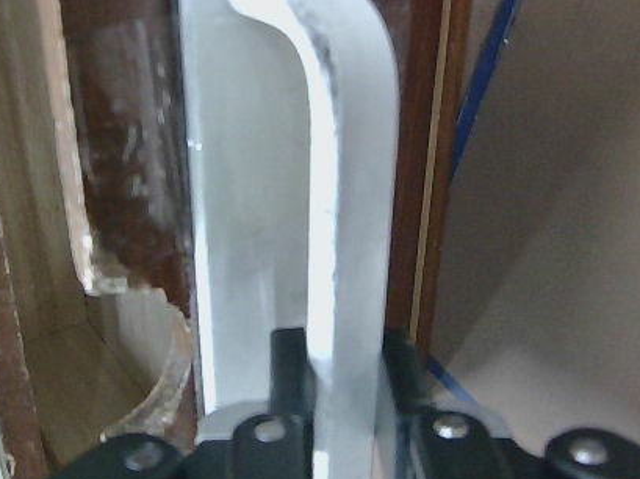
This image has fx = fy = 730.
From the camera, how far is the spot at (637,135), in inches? 10.1
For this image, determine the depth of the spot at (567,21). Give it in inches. 10.3
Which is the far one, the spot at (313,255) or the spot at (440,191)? spot at (440,191)
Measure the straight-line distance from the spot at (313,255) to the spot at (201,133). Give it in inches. 1.2
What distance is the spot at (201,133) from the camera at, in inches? 5.1
